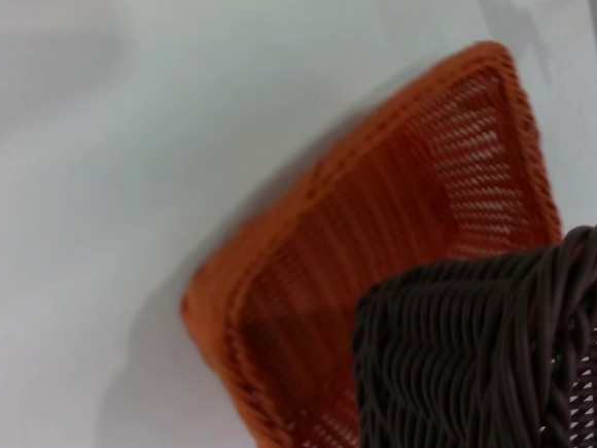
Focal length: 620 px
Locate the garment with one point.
I'd need a view that shows the garment, and this one doesn't.
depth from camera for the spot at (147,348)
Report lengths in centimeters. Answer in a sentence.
In camera coordinates, the spot at (147,348) has a depth of 35.2 cm.
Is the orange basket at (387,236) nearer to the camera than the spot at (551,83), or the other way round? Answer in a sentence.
Measured from the camera, the closer of the spot at (551,83) and the orange basket at (387,236) is the orange basket at (387,236).
